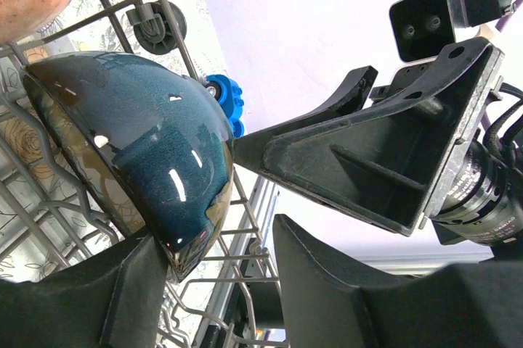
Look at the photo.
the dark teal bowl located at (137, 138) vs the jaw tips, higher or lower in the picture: Higher
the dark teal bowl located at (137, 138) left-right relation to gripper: Left
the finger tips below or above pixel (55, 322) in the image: Above
